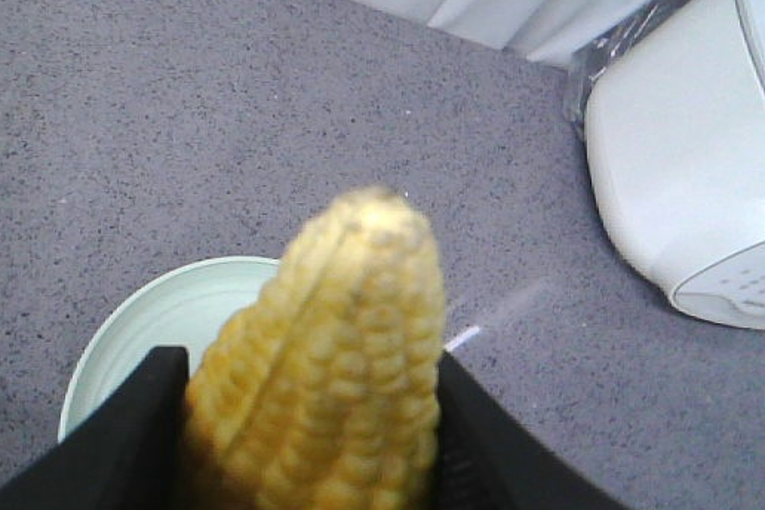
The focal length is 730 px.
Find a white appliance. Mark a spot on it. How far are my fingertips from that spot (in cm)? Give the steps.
Where the fingertips would meet: at (302, 403), depth: about 12.0 cm
White appliance: at (679, 116), depth: about 47.6 cm
Ahead = object depth - fingertip depth = 47.6 - 12.0 = 35.6 cm
Right of the fingertips: about 24.2 cm
Down from the fingertips: about -9.7 cm
Distance = sqrt(ahead^2 + right^2 + down^2) = sqrt(35.6^2 + 24.2^2 + (-9.7)^2) = 44.1 cm
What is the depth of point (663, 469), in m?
0.485
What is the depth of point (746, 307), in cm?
51.5
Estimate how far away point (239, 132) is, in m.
0.489
